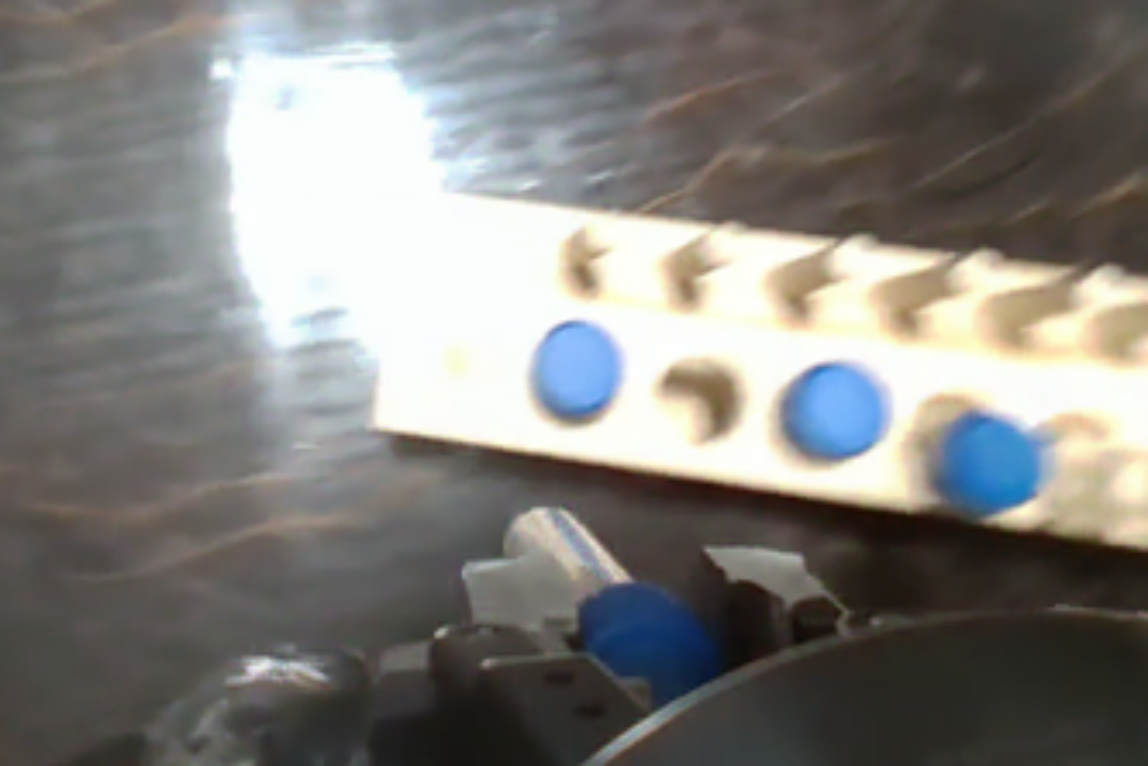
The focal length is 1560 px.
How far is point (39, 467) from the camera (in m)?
0.445
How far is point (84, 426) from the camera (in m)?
0.446
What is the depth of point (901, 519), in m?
0.441
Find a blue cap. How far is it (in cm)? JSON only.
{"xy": [832, 401], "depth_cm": 33.2}
